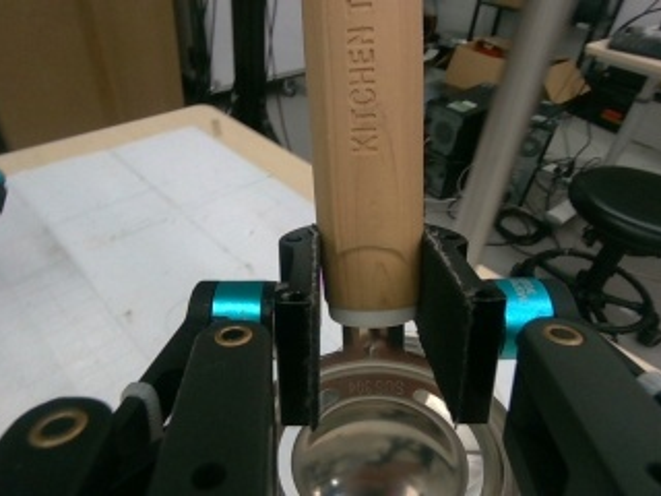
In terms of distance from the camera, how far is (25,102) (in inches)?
63.73

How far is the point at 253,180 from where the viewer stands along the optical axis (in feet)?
1.882

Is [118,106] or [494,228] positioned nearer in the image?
[494,228]

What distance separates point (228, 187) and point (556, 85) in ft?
7.263

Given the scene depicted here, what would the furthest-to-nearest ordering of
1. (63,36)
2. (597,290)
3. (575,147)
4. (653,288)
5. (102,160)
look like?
(575,147)
(63,36)
(653,288)
(597,290)
(102,160)

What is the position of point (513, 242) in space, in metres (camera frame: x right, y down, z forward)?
(0.631, -0.018, 1.562)

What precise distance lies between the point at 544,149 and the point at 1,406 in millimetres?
1662

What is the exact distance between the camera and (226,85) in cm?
215.1

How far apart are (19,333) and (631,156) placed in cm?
248.5

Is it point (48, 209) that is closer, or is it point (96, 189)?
point (48, 209)

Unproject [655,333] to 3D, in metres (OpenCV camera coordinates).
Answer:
(0.867, 0.229, 1.206)

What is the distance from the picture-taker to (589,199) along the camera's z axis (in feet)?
3.290

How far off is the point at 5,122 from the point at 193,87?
32.78 inches

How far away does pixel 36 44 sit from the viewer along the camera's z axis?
1.553m

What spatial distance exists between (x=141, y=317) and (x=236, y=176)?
9.71 inches

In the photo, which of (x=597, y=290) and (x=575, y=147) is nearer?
(x=597, y=290)

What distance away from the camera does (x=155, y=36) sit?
1.832 meters

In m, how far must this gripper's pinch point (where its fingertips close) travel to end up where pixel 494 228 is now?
1.624

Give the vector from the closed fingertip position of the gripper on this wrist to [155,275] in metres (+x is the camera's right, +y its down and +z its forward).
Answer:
(-0.174, 0.020, 0.314)

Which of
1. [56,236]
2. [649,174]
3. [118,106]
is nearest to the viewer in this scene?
[56,236]

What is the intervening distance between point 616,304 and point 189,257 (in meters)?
1.183

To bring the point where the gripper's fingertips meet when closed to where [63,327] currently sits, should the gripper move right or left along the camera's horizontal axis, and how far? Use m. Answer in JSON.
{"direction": "left", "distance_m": 0.231}

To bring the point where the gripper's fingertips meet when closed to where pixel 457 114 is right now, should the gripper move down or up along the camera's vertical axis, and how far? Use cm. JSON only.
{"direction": "up", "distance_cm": 46.3}

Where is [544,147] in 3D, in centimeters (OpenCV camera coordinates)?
(74.4, -34.9, 157.3)

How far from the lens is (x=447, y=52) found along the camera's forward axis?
9.681 feet

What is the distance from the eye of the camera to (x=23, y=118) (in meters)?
1.639

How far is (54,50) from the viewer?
1602mm
